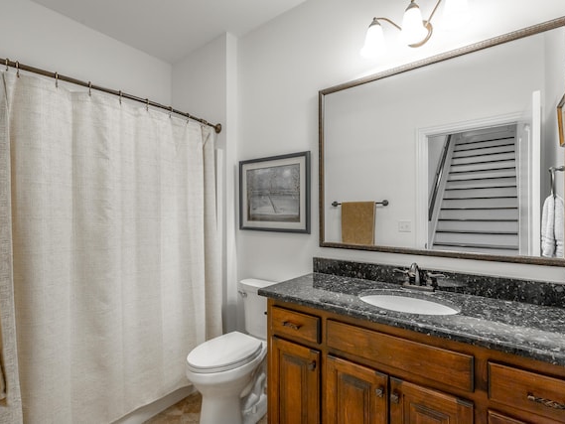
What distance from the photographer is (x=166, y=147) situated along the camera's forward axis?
6.48ft

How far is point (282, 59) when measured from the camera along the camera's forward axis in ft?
7.01

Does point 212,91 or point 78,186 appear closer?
point 78,186

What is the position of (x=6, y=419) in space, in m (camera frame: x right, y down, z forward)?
(-1.16, 0.87, 1.29)

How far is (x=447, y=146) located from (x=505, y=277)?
637mm

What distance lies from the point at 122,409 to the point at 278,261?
48.6 inches

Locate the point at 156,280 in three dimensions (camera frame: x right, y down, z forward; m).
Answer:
(-0.77, 0.42, 1.91)

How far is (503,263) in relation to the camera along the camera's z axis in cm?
144

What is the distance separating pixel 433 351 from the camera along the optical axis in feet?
3.65

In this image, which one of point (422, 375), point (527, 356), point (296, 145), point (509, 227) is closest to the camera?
point (527, 356)

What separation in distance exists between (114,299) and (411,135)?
5.87ft

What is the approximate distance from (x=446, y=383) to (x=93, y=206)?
1.74m

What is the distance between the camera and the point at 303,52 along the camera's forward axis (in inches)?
80.4

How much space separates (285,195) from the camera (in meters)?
2.13

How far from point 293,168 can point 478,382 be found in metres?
1.44

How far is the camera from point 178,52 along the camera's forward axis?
8.39ft

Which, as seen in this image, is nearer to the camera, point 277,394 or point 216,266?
point 277,394

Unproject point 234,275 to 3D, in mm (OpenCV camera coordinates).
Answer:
(-368, 486, 2427)

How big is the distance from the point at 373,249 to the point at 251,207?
94 cm

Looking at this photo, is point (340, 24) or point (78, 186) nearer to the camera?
point (78, 186)

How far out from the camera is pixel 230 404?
176cm

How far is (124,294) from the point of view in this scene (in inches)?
69.3

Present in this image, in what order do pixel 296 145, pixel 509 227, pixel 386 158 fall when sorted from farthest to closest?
1. pixel 296 145
2. pixel 386 158
3. pixel 509 227
